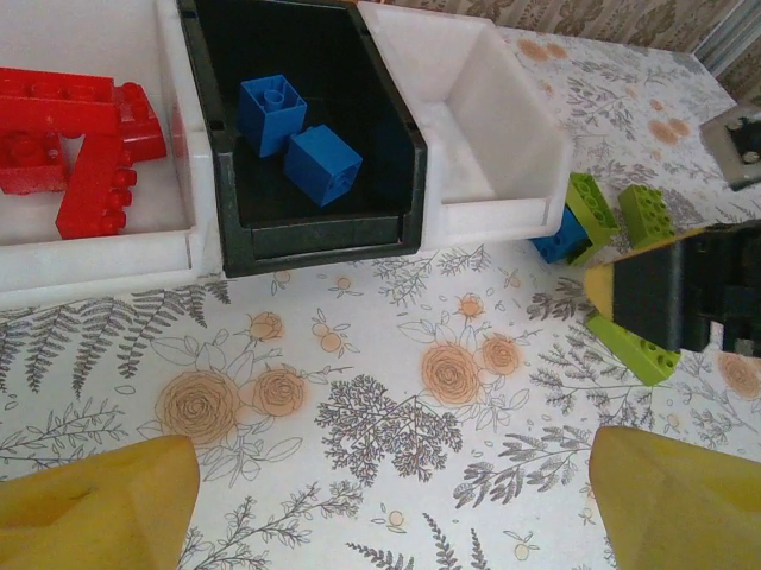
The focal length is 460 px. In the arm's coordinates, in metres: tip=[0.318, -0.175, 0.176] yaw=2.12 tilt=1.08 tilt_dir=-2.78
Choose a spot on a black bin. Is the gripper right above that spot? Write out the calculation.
Black bin: at (318, 42)
Spot straight below the gripper: (286, 536)
Gap right in the image ≈ -0.022 m (measured parallel to the ground, though from here the point appears right of the landing spot)
Gap up in the image ≈ 0.302 m
Image right, in the arm's axes = (cos(yaw), sin(yaw)) = (cos(2.12), sin(2.12)) = (-0.522, 0.853)
Image up, in the arm's axes = (-sin(yaw), cos(yaw)) = (-0.853, -0.522)
Move = gap right × image right + gap up × image up = -0.022 × (-0.522, 0.853) + 0.302 × (-0.853, -0.522) = (-0.246, -0.176) m
New position = tip + move = (0.318, -0.175) + (-0.246, -0.176) = (0.072, -0.351) m
Length of the move = √((-0.246)² + (-0.176)²) = 0.302 m
Lined up (within 0.02 m)? 0.302 ≥ 0.02, so no
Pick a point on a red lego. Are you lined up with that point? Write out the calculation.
Red lego: at (32, 160)
Spot straight below the gripper: (286, 536)
Gap right in the image ≈ -0.161 m
Gap up in the image ≈ 0.172 m
Image right, in the arm's axes = (cos(yaw), sin(yaw)) = (cos(2.12), sin(2.12)) = (-0.522, 0.853)
Image up, in the arm's axes = (-sin(yaw), cos(yaw)) = (-0.853, -0.522)
Move = gap right × image right + gap up × image up = -0.161 × (-0.522, 0.853) + 0.172 × (-0.853, -0.522) = (-0.063, -0.227) m
New position = tip + move = (0.318, -0.175) + (-0.063, -0.227) = (0.255, -0.402) m
Length of the move = √((-0.063)² + (-0.227)²) = 0.236 m
Lined up (within 0.02 m)? 0.236 ≥ 0.02, so no
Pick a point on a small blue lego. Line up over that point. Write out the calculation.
Small blue lego: at (270, 107)
Spot straight below the gripper: (286, 536)
Gap right in the image ≈ -0.045 m
Gap up in the image ≈ 0.241 m
Image right, in the arm's axes = (cos(yaw), sin(yaw)) = (cos(2.12), sin(2.12)) = (-0.522, 0.853)
Image up, in the arm's axes = (-sin(yaw), cos(yaw)) = (-0.853, -0.522)
Move = gap right × image right + gap up × image up = -0.045 × (-0.522, 0.853) + 0.241 × (-0.853, -0.522) = (-0.182, -0.164) m
New position = tip + move = (0.318, -0.175) + (-0.182, -0.164) = (0.136, -0.339) m
Length of the move = √((-0.182)² + (-0.164)²) = 0.245 m
Lined up already (within 0.02 m)? 0.245 ≥ 0.02, so no
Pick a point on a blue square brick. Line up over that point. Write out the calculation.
Blue square brick: at (559, 246)
Spot straight below the gripper: (286, 536)
Gap right in the image ≈ 0.180 m
Gap up in the image ≈ 0.197 m
Image right, in the arm's axes = (cos(yaw), sin(yaw)) = (cos(2.12), sin(2.12)) = (-0.522, 0.853)
Image up, in the arm's axes = (-sin(yaw), cos(yaw)) = (-0.853, -0.522)
Move = gap right × image right + gap up × image up = 0.180 × (-0.522, 0.853) + 0.197 × (-0.853, -0.522) = (-0.262, 0.051) m
New position = tip + move = (0.318, -0.175) + (-0.262, 0.051) = (0.056, -0.124) m
Length of the move = √((-0.262)² + 0.051²) = 0.267 m
Lined up already (within 0.02 m)? 0.267 ≥ 0.02, so no
